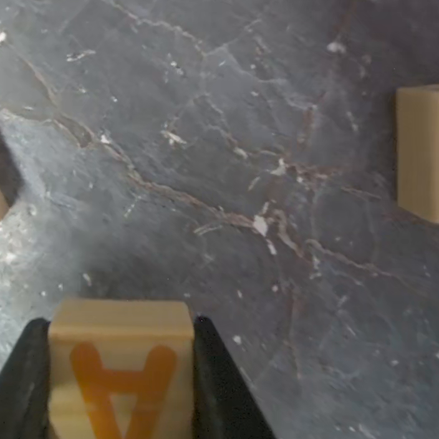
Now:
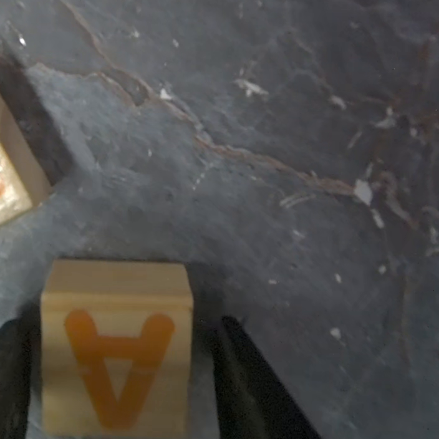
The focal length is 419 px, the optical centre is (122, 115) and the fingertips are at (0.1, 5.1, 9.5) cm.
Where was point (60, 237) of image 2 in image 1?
[15, 251]
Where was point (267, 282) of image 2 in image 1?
[183, 295]
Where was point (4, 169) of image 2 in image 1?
out of view
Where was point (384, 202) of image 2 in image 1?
[276, 234]
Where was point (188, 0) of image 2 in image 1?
[125, 67]
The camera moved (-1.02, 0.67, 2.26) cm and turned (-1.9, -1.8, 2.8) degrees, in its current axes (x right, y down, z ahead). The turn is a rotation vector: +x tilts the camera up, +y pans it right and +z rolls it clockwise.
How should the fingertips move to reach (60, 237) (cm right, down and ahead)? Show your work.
Match in image 1: (15, 251)
Lens distortion: small
With the camera's turn undone = (15, 251) rotated by (1.9, 1.8, -2.8) degrees = (36, 240)
Parallax in x = 36 - 60 = -24 px
Pixels from centre = 36 - 122 = -86 px
Depth = (focal length * move right - pixels from centre * move ahead) / parallax = (419 * (-1.02) - (-86) * 2.26) / (-24) = (-427.38 - (-194.36)) / (-24) = -233.02 / (-24) = 9.7 cm
Right of the camera = (x - centre x) * depth / focal length = (60 - 122) * 9.7 / 419 = -1.4 cm
Down from the camera = (y - centre y) * depth / focal length = (237 - 115) * 9.7 / 419 = 2.8 cm
From the fingertips = (right, down, depth) - fingertips = (-1.4, 2.8, 9.7) - (0.1, 5.1, 9.5) = (-1.5, -2.3, 0.2) cm
Would closing now pinch that exact spot? no
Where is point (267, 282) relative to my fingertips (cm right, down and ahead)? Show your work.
Match in image 1: (183, 295)
Lens distortion: small
With the camera's turn undone = (183, 295) rotated by (1.9, 1.8, -2.8) degrees = (204, 276)
Parallax in x = 204 - 267 = -63 px
Pixels from centre = 204 - 122 = 82 px
Depth = (focal length * move right - pixels from centre * move ahead) / parallax = (419 * (-1.02) - 82 * 2.26) / (-63) = (-427.38 - 185.32) / (-63) = -612.7 / (-63) = 9.7 cm
Right of the camera: about 3.4 cm
Down from the camera: about 3.6 cm
From the fingertips = (right, down, depth) - fingertips = (3.4, 3.6, 9.7) - (0.1, 5.1, 9.5) = (3.3, -1.5, 0.2) cm
Would closing now pinch that exact spot? maybe
